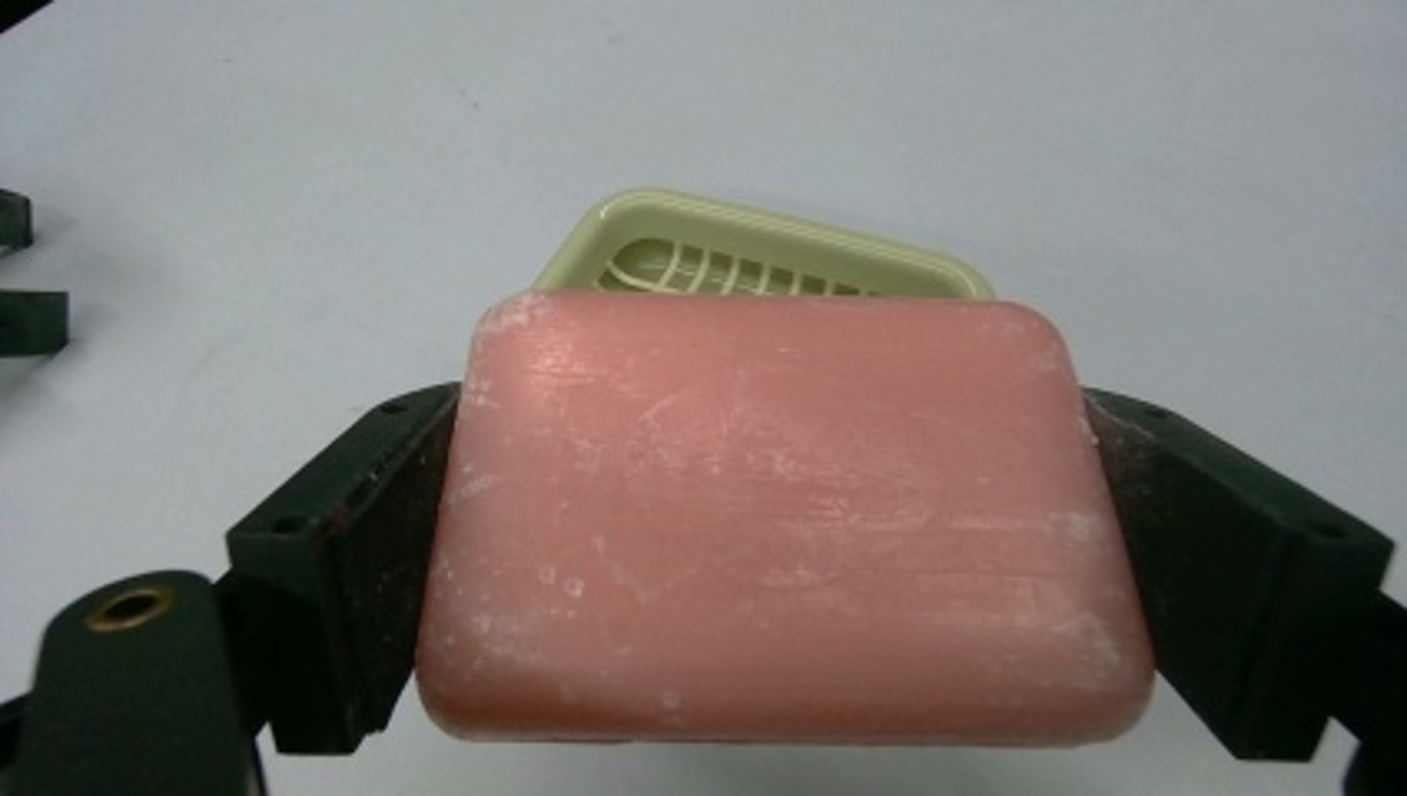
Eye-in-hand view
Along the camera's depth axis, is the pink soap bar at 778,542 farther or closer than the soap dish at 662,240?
closer
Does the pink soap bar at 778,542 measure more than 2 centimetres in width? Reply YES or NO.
YES
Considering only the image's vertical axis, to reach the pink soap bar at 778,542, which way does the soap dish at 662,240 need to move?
down
